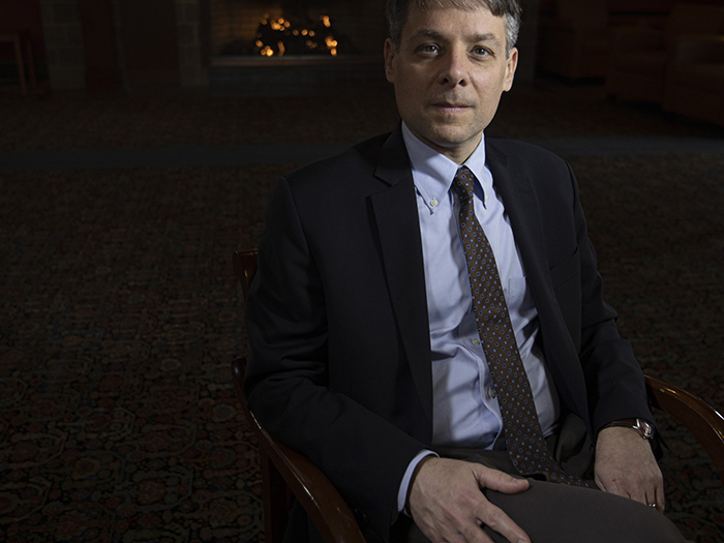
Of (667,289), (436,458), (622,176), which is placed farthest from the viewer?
(622,176)

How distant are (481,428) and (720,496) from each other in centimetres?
104

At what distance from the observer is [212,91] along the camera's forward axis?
27.4 ft

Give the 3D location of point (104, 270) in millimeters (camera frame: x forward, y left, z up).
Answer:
(3407, 1158, 5)

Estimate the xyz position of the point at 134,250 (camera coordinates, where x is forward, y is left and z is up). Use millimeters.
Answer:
(3651, 1097, 101)

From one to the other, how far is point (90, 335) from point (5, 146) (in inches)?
146

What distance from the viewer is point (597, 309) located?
1390 mm

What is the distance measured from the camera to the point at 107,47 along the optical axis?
796 centimetres

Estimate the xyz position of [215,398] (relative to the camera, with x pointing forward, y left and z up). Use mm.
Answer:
(2387, 462, -401)

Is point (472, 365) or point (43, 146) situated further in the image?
point (43, 146)

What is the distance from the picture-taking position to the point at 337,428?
3.58 feet

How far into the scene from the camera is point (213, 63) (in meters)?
8.29

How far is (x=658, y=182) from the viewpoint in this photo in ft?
15.8

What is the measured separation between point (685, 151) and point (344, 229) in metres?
5.23

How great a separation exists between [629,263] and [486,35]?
8.46 ft

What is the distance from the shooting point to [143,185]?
4.77m

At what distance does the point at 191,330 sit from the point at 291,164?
2.61 metres

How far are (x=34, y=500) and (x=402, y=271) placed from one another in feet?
4.25

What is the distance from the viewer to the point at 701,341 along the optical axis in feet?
8.95

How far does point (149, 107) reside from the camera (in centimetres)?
757

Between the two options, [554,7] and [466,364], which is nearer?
[466,364]

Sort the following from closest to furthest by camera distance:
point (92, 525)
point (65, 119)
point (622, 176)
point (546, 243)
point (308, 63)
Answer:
point (546, 243)
point (92, 525)
point (622, 176)
point (65, 119)
point (308, 63)
